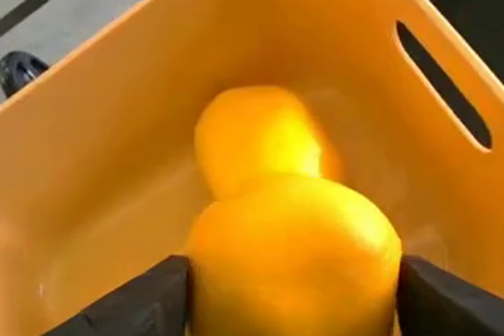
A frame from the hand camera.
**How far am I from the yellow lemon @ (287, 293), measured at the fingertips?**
16 mm in a straight line.

